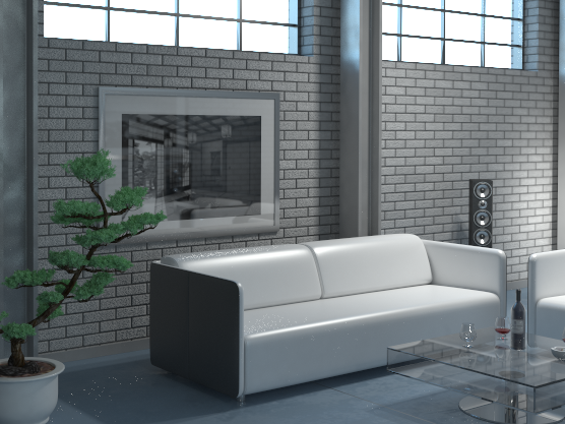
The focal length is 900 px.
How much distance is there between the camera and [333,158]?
696 cm

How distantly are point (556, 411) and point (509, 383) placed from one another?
1.12 ft

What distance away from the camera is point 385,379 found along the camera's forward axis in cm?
538

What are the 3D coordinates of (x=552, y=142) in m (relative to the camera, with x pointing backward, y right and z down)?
(-8.76, 2.55, -0.66)

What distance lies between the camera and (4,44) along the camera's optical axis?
4959mm

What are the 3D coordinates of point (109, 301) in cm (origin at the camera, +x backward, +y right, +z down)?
(-578, -111, 58)

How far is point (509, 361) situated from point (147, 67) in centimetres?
287

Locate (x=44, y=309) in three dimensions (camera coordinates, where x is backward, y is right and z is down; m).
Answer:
(-4.57, -1.22, 0.50)

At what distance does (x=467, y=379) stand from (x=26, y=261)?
8.24 feet

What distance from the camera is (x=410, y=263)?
640cm

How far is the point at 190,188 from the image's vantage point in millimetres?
6099

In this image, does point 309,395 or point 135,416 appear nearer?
point 135,416

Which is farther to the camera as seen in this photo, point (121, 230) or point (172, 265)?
point (172, 265)

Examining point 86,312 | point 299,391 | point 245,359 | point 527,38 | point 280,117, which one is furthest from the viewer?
point 527,38

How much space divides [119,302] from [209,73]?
1668mm

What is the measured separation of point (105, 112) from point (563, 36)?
4833 mm

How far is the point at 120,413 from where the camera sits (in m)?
4.64

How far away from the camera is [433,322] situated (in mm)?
5684

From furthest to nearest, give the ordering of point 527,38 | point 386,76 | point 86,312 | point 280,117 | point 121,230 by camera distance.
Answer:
point 527,38 → point 386,76 → point 280,117 → point 86,312 → point 121,230

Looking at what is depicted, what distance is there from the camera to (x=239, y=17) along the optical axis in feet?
21.4

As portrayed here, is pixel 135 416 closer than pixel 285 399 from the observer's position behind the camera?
Yes

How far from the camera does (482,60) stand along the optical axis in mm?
8332

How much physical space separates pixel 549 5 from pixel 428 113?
197 cm
